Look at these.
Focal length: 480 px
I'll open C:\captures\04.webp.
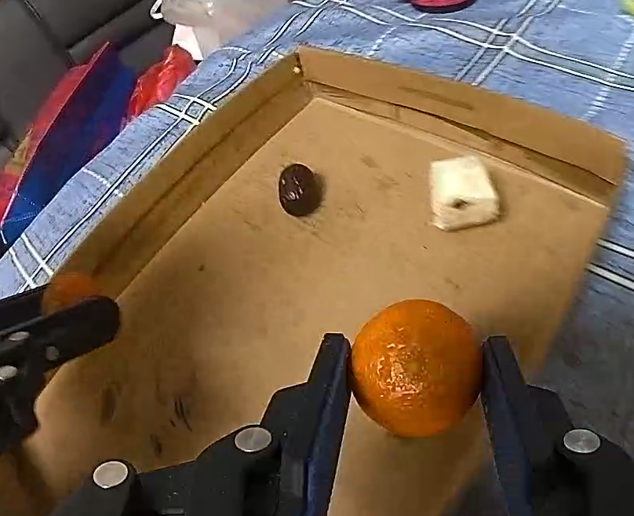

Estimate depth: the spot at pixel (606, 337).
164 mm, roughly.
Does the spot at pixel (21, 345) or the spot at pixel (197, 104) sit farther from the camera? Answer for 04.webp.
the spot at pixel (197, 104)
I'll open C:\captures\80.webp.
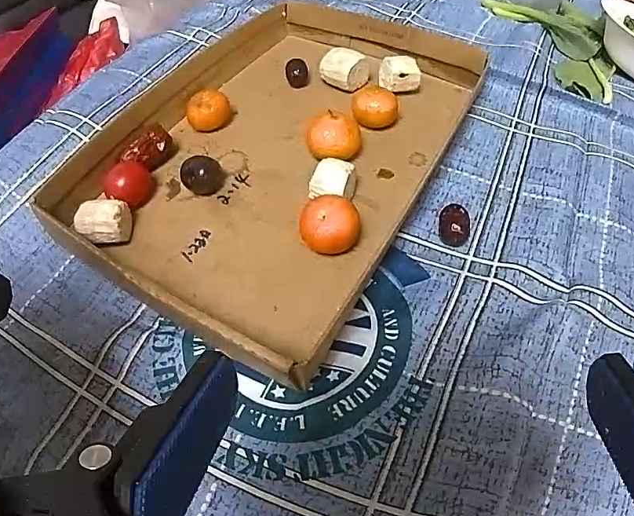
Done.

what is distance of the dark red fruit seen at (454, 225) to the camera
The dark red fruit seen at (454, 225) sits about 277 mm away.
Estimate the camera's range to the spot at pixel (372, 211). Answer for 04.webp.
It's roughly 232 mm from the lens.
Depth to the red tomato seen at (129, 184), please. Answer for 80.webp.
The camera is 288 mm from the red tomato seen at (129, 184).
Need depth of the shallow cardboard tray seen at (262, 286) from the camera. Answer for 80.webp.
265 mm, roughly.
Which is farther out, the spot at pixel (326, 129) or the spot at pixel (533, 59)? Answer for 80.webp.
The spot at pixel (533, 59) is the farther one.
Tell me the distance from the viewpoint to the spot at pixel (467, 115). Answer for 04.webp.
Roughly 219 mm from the viewpoint.
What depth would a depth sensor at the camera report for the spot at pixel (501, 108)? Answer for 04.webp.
Roughly 201 mm from the viewpoint.
